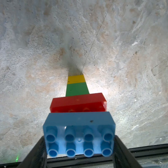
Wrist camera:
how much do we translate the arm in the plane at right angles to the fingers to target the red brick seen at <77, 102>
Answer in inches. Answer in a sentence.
The in-plane displacement between the gripper axis and the red brick seen at <77, 102> amounts to 0.1 inches to the left and 0.9 inches up.

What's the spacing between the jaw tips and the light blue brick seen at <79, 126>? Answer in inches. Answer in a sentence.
The light blue brick seen at <79, 126> sits 0.9 inches from the gripper's fingertips.

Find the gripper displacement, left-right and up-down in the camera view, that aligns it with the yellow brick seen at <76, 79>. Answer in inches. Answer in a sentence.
The end effector points straight at the yellow brick seen at <76, 79> after shifting 0.2 inches to the left and 0.8 inches up.

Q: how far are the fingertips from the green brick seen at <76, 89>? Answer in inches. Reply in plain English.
Straight-line range from the fingertips to the green brick seen at <76, 89>: 2.6 inches.

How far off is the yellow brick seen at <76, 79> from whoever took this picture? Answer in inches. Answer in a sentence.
In camera coordinates, the yellow brick seen at <76, 79> has a depth of 6.8 inches.

